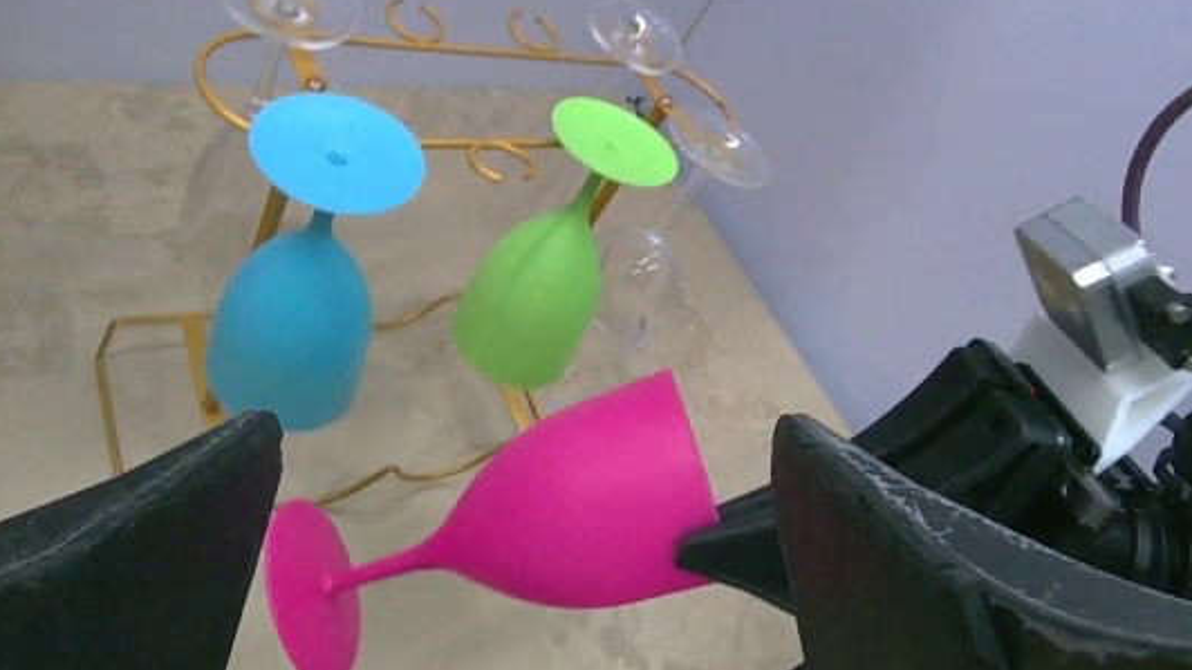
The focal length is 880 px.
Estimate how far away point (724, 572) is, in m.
0.299
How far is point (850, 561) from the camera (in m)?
0.108
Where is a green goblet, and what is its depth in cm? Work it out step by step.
Location: (527, 308)
Opposite edges: (495, 381), (629, 113)
Span in pixels = sqrt((629 - 495)^2 + (381 - 113)^2) = 300 px
Real span: about 18.2 cm
Distance from the camera = focal length * real span / span in pixels = 880 * 18.2 / 300 = 53.4 cm
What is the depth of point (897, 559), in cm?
9.2
